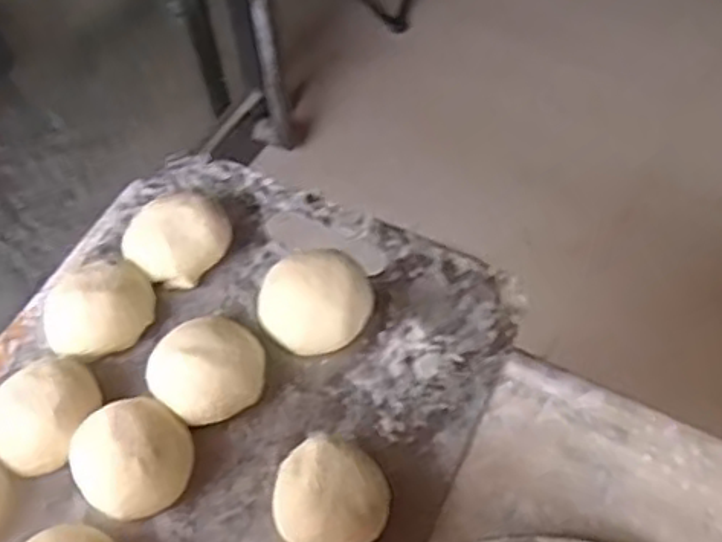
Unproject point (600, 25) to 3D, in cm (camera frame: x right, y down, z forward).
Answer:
(55.0, -56.5, 199.2)

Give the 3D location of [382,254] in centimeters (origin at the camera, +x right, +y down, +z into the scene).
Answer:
(1.5, -1.2, 61.5)

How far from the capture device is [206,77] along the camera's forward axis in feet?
5.247

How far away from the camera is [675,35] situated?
2056 mm

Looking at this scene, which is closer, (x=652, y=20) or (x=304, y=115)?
(x=304, y=115)

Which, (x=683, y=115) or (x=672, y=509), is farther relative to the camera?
(x=683, y=115)

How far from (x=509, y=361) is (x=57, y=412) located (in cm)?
28.5

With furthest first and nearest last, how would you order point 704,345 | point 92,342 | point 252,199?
point 704,345
point 252,199
point 92,342

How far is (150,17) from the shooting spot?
1.639 meters

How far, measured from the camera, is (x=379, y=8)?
1851mm

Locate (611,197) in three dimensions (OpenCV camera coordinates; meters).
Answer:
(0.446, -0.131, 1.558)

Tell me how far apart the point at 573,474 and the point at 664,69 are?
1.688 metres

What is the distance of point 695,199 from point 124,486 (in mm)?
1273

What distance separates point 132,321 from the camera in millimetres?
572

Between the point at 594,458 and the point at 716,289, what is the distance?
1.054 metres

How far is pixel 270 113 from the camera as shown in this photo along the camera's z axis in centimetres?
159.8

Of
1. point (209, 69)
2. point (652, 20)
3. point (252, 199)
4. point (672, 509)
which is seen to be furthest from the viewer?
point (652, 20)

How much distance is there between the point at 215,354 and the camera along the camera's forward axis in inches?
20.89

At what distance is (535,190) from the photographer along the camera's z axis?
1.599 meters

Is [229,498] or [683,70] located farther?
[683,70]

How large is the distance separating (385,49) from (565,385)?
141.5 centimetres

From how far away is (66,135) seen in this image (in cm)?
114.6

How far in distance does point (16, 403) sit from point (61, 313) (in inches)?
2.59
